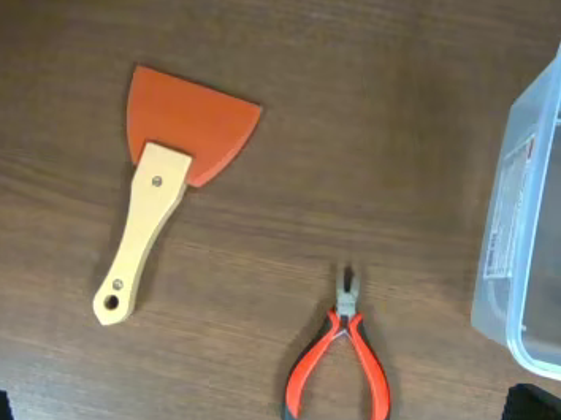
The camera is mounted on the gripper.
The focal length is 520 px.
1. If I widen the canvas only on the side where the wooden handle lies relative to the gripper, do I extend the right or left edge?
left
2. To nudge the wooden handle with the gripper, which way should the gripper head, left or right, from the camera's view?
left
